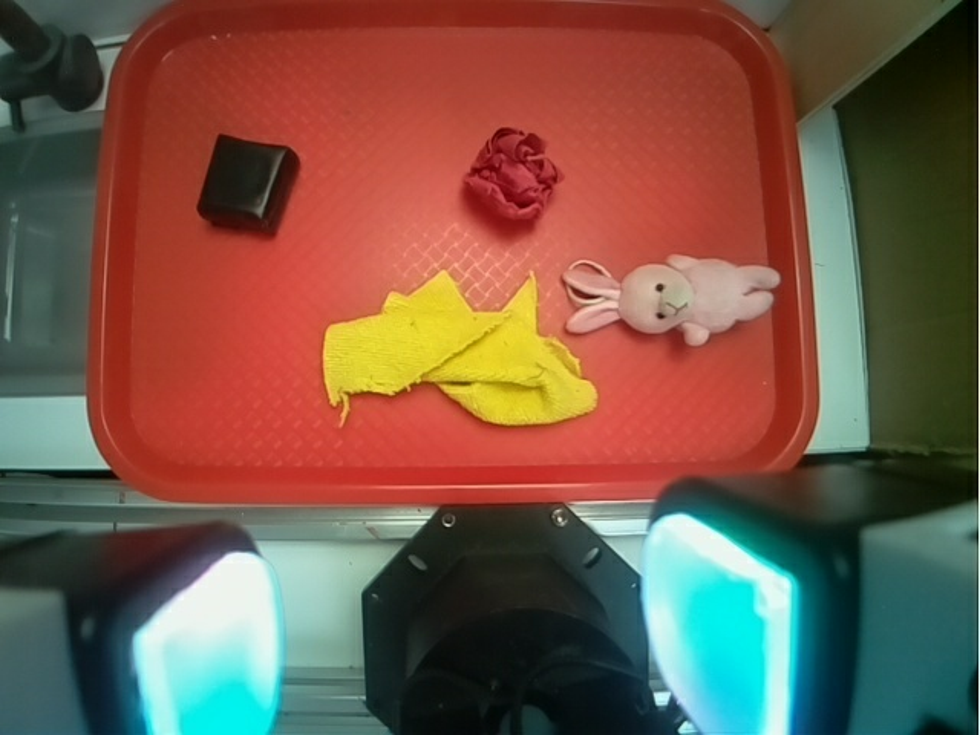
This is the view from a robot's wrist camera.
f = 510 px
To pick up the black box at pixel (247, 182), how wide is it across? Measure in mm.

44 mm

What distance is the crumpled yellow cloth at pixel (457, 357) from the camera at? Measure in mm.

266 mm

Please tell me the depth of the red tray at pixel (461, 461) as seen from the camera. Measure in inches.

11.0 in

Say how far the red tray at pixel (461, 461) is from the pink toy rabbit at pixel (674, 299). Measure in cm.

14.2 cm

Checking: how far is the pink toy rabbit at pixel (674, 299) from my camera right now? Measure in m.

0.261 m

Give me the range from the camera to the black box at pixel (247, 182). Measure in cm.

26.4 cm

